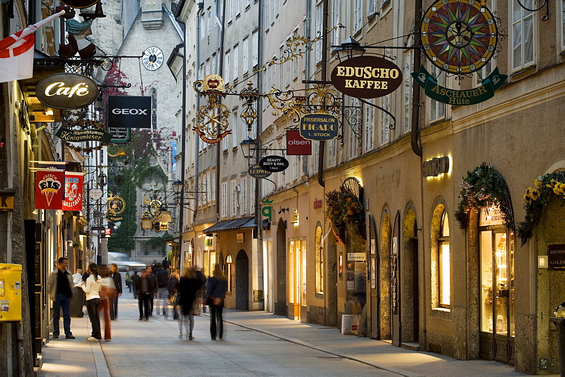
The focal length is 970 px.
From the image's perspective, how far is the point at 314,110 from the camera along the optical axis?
23.2 m

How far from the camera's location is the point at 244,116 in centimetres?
2302

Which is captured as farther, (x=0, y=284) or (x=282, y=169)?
(x=282, y=169)

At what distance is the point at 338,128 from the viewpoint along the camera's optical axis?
21.5 meters

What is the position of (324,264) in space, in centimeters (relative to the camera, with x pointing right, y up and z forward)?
(119, -215, 2744)

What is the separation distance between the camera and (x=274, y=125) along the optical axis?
117 ft

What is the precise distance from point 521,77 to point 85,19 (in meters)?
6.38

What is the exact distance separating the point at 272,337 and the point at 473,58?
11.7 meters

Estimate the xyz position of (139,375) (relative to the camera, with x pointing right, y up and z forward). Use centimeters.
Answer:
(-212, -277, 1438)

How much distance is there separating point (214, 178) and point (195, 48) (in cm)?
1006

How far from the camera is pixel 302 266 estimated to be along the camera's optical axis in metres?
31.2

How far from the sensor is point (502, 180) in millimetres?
15141

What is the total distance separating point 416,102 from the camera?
18672 mm

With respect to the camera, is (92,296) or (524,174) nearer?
(524,174)

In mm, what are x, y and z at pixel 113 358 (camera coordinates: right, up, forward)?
(-3005, -3015, 17250)

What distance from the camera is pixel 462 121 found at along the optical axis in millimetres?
16719

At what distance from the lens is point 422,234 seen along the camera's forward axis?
18859mm

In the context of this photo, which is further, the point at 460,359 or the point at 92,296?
the point at 92,296

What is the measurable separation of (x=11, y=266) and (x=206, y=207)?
127ft

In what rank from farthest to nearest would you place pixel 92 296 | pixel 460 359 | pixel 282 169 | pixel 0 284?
1. pixel 282 169
2. pixel 92 296
3. pixel 460 359
4. pixel 0 284

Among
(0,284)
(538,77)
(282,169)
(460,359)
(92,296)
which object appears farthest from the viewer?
(282,169)

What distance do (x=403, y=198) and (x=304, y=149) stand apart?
24.5 feet

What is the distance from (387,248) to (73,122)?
8207 mm
